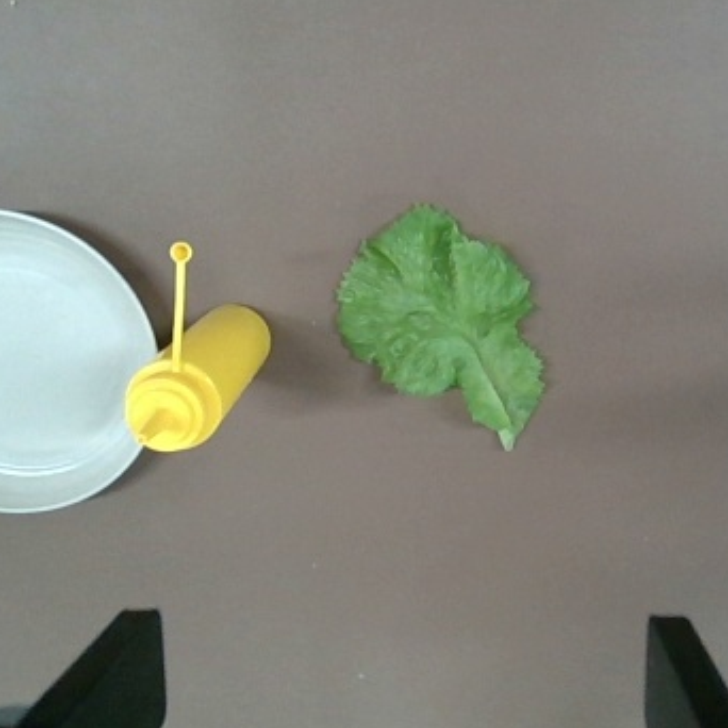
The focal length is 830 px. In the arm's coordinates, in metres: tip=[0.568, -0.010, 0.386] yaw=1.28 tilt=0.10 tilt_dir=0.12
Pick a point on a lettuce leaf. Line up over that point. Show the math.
Lettuce leaf: at (435, 301)
Where the gripper would land: (419, 306)
Gap right in the picture ≈ 0.011 m
Gap up in the picture ≈ 0.003 m
Picture right, in the arm's axes = (cos(yaw), sin(yaw)) = (cos(1.28), sin(1.28)) = (0.287, 0.958)
Picture up, in the arm's axes = (-sin(yaw), cos(yaw)) = (-0.958, 0.287)
Move = gap right × picture right + gap up × picture up = 0.011 × (0.287, 0.958) + 0.003 × (-0.958, 0.287) = (0.000, 0.011) m
Goal = tip + move = (0.568, -0.010) + (0.000, 0.011) = (0.568, 0.001) m
Distance to move = √(0.000² + 0.011²) = 0.011 m
Lined up already (within 0.02 m)? 0.011 < 0.02, so yes
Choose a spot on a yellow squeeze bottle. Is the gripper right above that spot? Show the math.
Yellow squeeze bottle: at (179, 396)
Where the gripper would land: (419, 306)
Gap right in the picture ≈ -0.114 m
Gap up in the picture ≈ -0.017 m
Picture right, in the arm's axes = (cos(yaw), sin(yaw)) = (cos(1.28), sin(1.28)) = (0.287, 0.958)
Picture up, in the arm's axes = (-sin(yaw), cos(yaw)) = (-0.958, 0.287)
Move = gap right × picture right + gap up × picture up = -0.114 × (0.287, 0.958) + (-0.017) × (-0.958, 0.287) = (-0.016, -0.114) m
Goal = tip + move = (0.568, -0.010) + (-0.016, -0.114) = (0.552, -0.124) m
Distance to move = √((-0.016)² + (-0.114)²) = 0.115 m
Lined up (within 0.02 m)? 0.115 ≥ 0.02, so no
